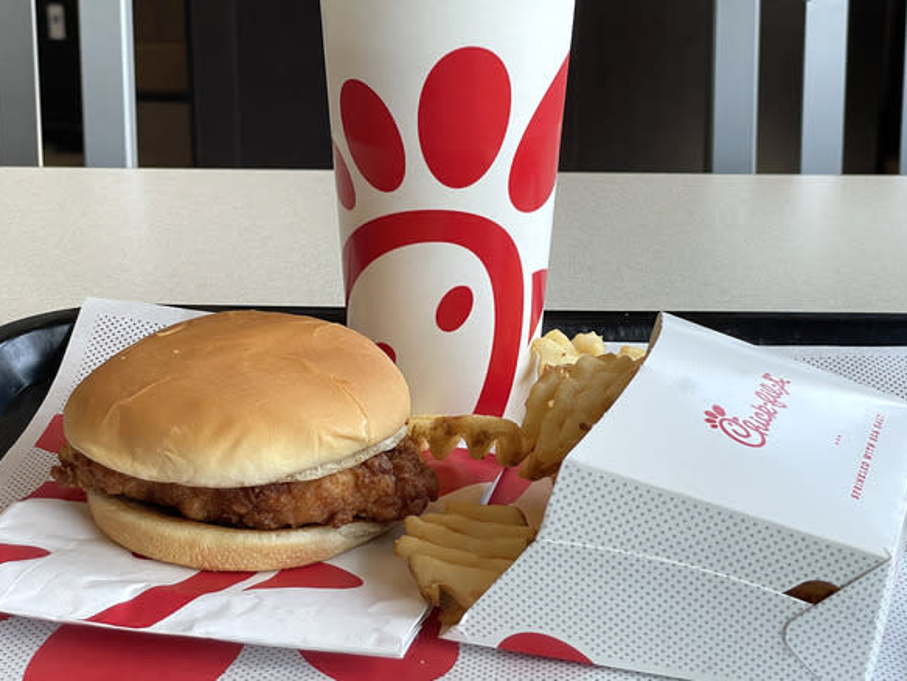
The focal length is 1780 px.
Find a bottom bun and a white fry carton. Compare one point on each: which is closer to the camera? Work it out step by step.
Bottom bun: pixel (219, 540), depth ≈ 53.8 cm
White fry carton: pixel (721, 520), depth ≈ 48.2 cm
Depths: 48.2 < 53.8
Answer: white fry carton
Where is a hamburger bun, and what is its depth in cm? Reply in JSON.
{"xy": [233, 433], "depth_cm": 52.8}
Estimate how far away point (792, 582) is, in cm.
48.1
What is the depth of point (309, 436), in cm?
53.7
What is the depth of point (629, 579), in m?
0.495
